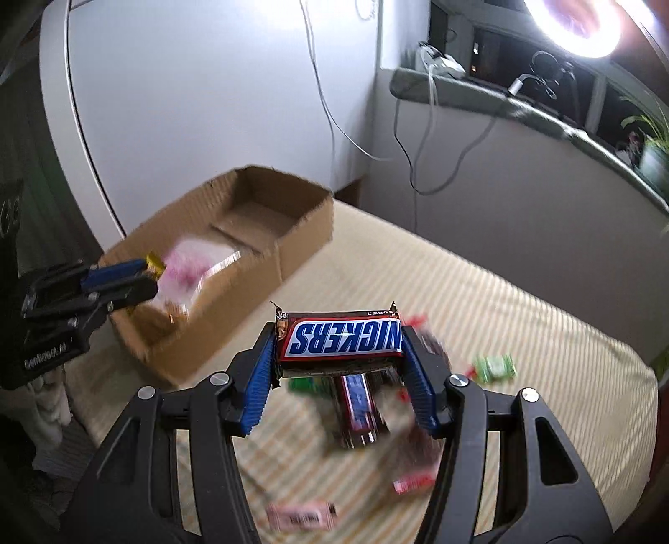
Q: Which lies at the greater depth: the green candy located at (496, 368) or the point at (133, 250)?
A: the point at (133, 250)
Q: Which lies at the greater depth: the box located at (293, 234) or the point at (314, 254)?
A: the point at (314, 254)
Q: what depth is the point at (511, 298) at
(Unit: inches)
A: 10 in
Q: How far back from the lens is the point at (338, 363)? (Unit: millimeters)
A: 100 mm
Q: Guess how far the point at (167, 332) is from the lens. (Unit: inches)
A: 8 in
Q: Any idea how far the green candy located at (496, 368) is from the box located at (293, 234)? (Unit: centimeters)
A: 23 cm
